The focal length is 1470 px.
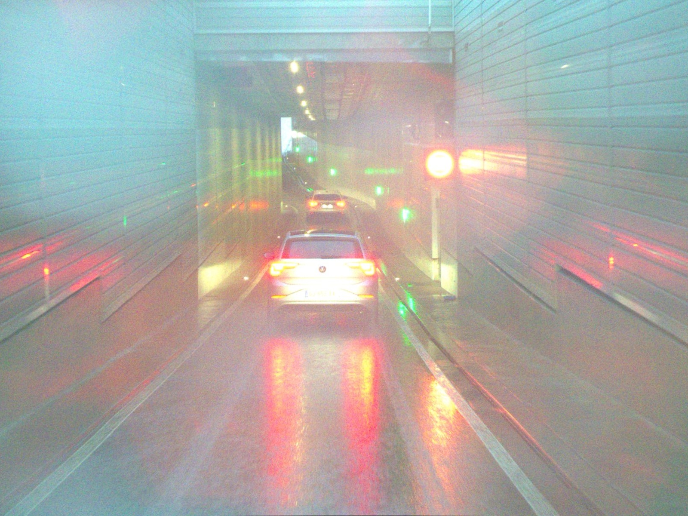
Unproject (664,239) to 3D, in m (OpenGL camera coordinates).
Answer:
(2.40, 0.14, -11.02)

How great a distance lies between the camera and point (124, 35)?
1682cm

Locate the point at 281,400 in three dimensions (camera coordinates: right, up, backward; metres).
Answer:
(-0.90, -2.04, -21.25)

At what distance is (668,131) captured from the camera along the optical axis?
1073 centimetres

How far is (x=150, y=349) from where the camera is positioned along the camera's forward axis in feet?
59.5

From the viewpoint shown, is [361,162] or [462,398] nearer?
[462,398]

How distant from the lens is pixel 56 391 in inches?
496

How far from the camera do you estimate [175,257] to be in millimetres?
21657

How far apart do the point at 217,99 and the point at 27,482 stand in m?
21.4

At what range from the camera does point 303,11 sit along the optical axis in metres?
27.3

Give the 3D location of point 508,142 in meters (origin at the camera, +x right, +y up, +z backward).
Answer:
(2.31, 1.61, -20.80)

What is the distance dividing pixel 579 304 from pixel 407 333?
652 cm

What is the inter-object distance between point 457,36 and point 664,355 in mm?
17027

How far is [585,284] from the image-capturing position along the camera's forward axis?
49.0 ft

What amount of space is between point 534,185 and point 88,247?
6.09 m

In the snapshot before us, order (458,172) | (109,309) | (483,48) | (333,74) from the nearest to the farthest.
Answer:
(109,309), (483,48), (458,172), (333,74)

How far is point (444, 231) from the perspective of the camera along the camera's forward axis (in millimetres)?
34021

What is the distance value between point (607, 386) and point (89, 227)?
5205 mm

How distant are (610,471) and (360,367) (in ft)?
39.3

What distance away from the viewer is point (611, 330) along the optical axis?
13324 millimetres

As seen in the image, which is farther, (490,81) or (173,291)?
(490,81)

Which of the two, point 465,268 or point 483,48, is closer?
point 483,48

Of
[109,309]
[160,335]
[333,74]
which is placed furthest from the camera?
[333,74]
